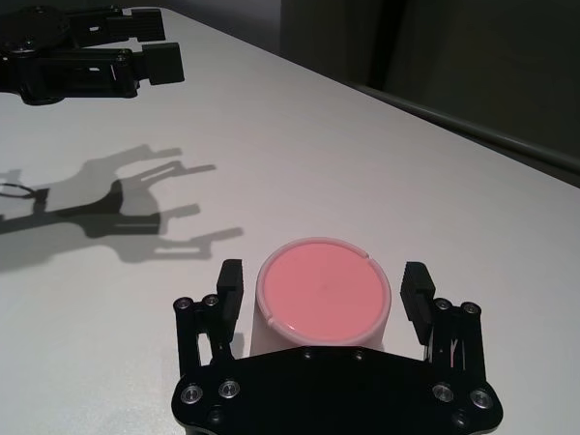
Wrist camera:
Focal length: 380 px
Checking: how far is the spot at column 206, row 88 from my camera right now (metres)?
0.444 metres

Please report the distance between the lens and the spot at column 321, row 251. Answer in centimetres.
16.9 centimetres

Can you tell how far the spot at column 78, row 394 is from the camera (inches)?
7.6 inches

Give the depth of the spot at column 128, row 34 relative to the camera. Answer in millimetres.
255 millimetres

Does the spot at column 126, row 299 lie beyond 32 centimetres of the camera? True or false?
false

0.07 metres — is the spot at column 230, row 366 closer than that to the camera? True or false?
false

